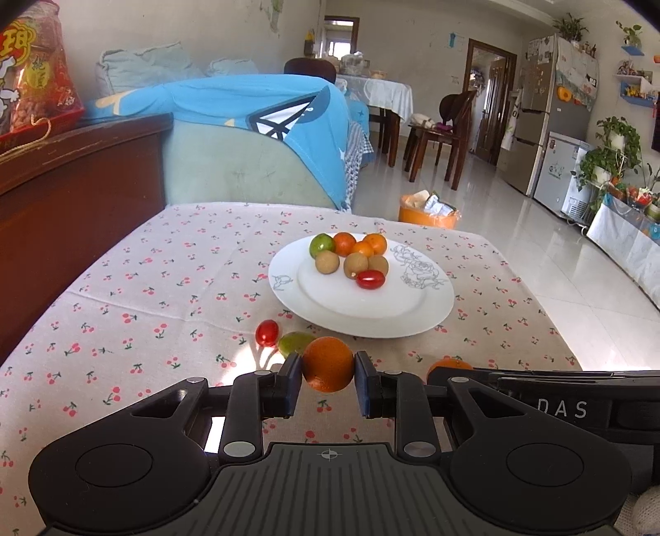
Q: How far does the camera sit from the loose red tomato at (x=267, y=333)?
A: I'd say 24.9 centimeters.
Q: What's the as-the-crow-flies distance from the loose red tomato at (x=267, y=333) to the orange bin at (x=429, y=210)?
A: Around 76.0 centimeters.
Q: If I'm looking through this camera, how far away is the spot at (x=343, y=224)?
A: 48.5 centimeters from the camera.
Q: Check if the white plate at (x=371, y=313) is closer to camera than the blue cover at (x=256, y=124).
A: Yes.
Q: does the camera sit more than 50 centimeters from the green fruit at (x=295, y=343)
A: No.
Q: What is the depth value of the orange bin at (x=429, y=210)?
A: About 87.2 centimeters from the camera.
